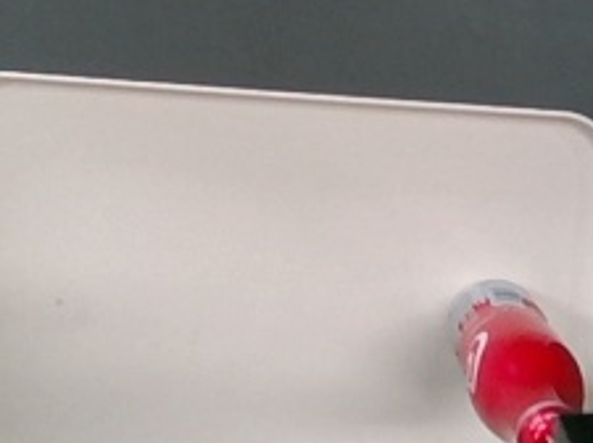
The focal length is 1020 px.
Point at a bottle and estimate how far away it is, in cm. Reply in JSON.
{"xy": [517, 370], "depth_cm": 44.0}
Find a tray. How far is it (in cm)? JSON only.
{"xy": [217, 294], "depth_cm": 58.2}
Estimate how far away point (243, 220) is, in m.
0.581
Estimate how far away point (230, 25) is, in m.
0.580
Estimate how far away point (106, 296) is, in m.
0.583
